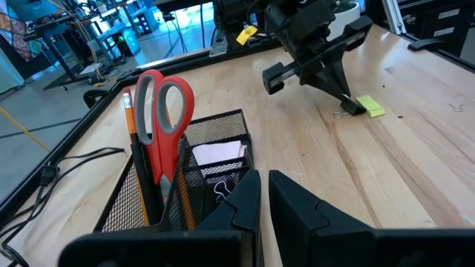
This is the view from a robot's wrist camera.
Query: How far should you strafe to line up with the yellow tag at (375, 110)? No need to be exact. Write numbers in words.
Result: Right by seven inches.
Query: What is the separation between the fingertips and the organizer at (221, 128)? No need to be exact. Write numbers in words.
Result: Twelve inches.
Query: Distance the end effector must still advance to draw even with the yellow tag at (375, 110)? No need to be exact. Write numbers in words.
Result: Nine inches.
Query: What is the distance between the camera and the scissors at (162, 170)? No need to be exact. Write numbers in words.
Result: Eight inches.
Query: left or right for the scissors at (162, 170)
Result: Left.
